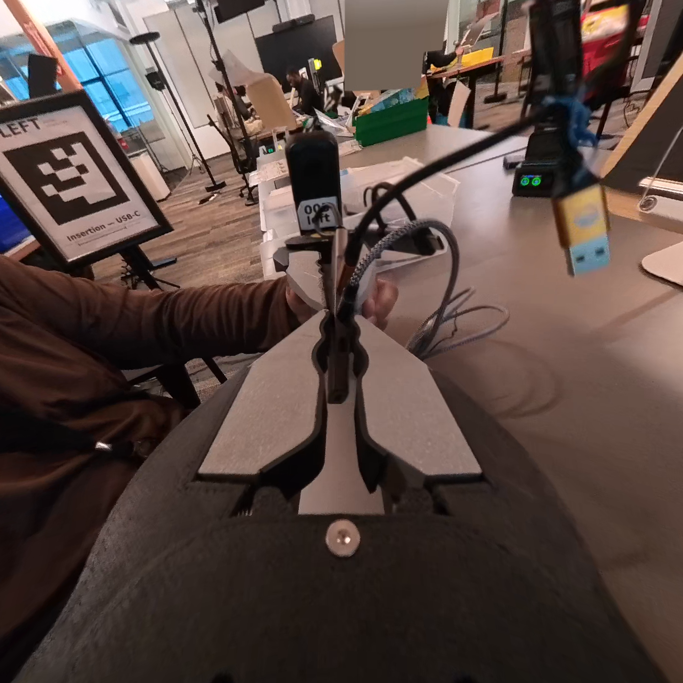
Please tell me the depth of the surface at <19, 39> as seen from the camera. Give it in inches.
168.1
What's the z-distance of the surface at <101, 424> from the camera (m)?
0.318
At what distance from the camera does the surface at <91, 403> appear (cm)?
32.4
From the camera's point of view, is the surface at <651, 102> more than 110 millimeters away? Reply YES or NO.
YES
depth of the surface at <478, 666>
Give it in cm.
3.8
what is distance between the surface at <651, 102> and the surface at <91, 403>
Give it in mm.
663
